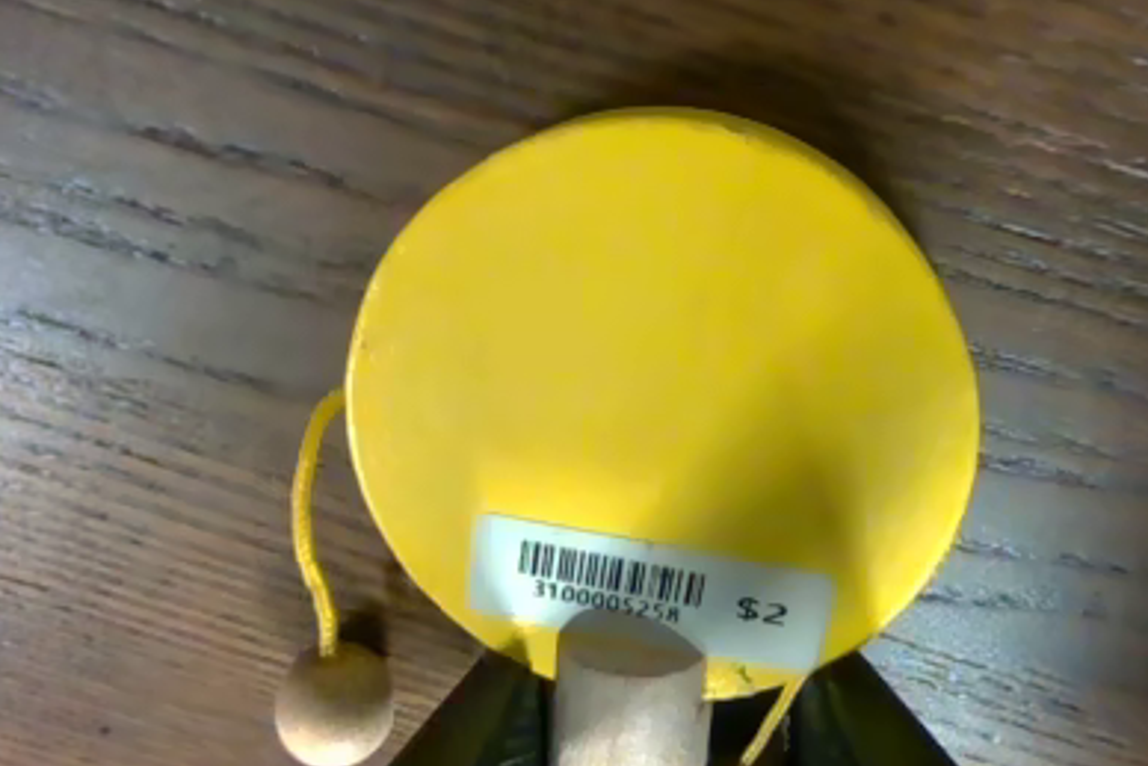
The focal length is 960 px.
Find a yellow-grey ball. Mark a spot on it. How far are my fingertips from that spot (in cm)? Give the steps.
Where the fingertips would meet: at (671, 679), depth ≈ 9.5 cm
Yellow-grey ball: at (332, 693), depth ≈ 9.6 cm
Forward = object depth - fingertip depth = 9.6 - 9.5 = 0.1 cm
Right of the fingertips ≈ -3.4 cm
Down from the fingertips ≈ 0.2 cm
Distance = √(forward² + right² + down²) = √(0.1² + (-3.4)² + 0.2²) = 3.4 cm
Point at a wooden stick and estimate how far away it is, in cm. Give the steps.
Position in the image: (628, 696)
Edge pixels: (555, 739), (706, 747)
Size in the image = √((706 - 555)² + (747 - 739)²) = 151 px
Real size ≈ 1.3 cm
Depth = focal length · real size / size in the image = 960 · 1.3 / 151 = 8.3 cm
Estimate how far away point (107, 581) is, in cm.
9.8
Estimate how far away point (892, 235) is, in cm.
6.9
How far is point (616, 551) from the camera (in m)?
0.076
